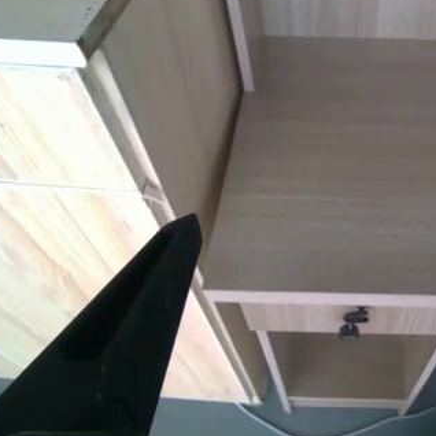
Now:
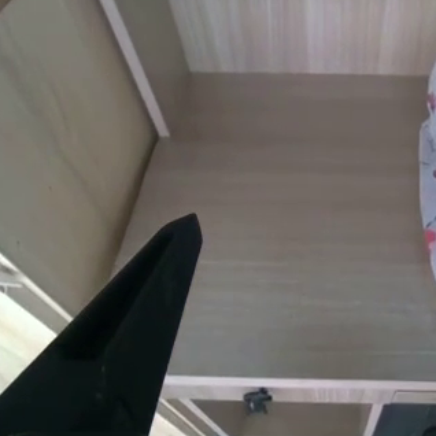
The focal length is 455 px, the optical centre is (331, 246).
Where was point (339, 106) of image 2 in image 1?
[407, 66]
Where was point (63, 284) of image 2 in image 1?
[184, 210]
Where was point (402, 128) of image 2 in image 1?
out of view
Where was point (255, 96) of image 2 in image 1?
[328, 57]
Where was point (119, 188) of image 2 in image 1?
[217, 133]
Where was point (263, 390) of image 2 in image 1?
[363, 309]
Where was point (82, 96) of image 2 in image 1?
[199, 41]
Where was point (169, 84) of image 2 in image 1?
[254, 42]
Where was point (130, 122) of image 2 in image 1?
[226, 74]
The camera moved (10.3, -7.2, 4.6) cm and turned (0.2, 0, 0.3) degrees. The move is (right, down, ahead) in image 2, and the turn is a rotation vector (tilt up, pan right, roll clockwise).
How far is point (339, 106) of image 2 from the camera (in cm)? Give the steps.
In image 1: (407, 66)
Lens distortion: small
Without the rotation = (407, 66) rotated by (-0.2, 0, -0.3) degrees = (406, 67)
Shift in x = 406 - 339 = 67 px
Pixels from centre = 406 - 331 = 75 px
Depth = (focal length · move right - pixels from centre · move ahead) / shift = (455 · 10.3 - 75 · 4.6) / 67 = (4686.5 - 345) / 67 = 4341.5 / 67 = 64.8 cm
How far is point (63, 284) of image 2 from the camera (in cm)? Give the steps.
In image 1: (184, 210)
Lens distortion: small
Without the rotation = (184, 210) rotated by (-0.2, 0, -0.3) degrees = (184, 212)
Shift in x = 184 - 63 = 121 px
Pixels from centre = 184 - 331 = -147 px
Depth = (focal length · move right - pixels from centre · move ahead) / shift = (455 · 10.3 - (-147) · 4.6) / 121 = (4686.5 - (-676.2)) / 121 = 5362.7 / 121 = 44.3 cm
